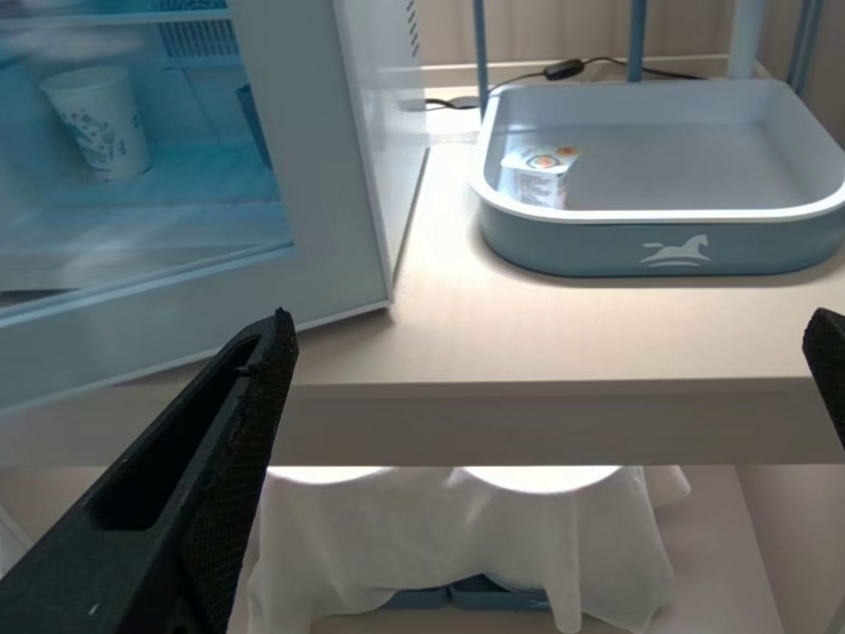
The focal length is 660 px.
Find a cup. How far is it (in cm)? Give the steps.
Location: (89, 92)
Endpoints: (71, 132), (138, 113)
Size in the image = sqrt((138 - 71)^2 + (132 - 113)^2) = 70 px
Actual size: about 6.1 cm
Distance = focal length * actual size / size in the image = 660 * 6.1 / 70 = 57.5 cm
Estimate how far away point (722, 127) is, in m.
0.790
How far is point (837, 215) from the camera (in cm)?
53.6
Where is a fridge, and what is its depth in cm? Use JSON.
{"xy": [147, 154], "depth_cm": 64.3}
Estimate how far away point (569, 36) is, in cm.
96.8
